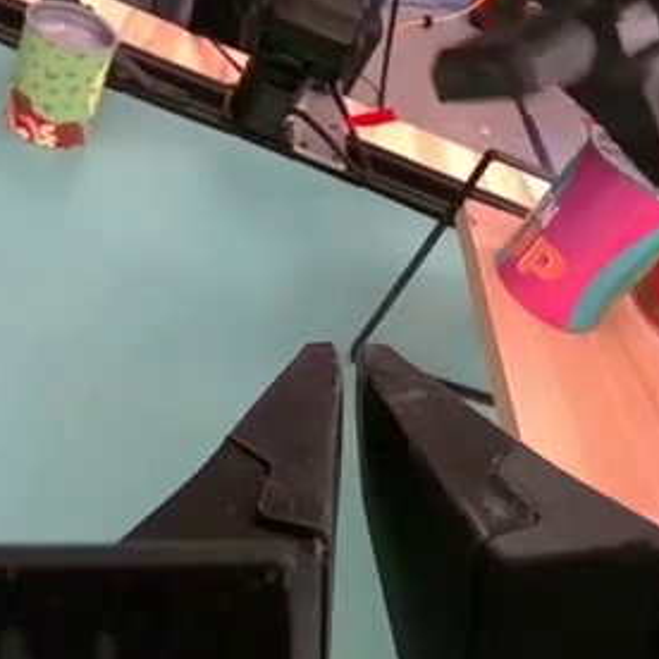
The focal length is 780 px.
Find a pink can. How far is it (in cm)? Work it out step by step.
Location: (595, 239)
Edges: (535, 314), (643, 179)
Apparent size = √((643 - 535)² + (314 - 179)²) = 173 px
Real size ≈ 8.3 cm
Distance = focal length · real size / apparent size = 780 · 8.3 / 173 = 37.4 cm
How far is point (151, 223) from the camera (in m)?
0.554
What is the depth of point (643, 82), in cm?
31.8
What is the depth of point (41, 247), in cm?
49.1
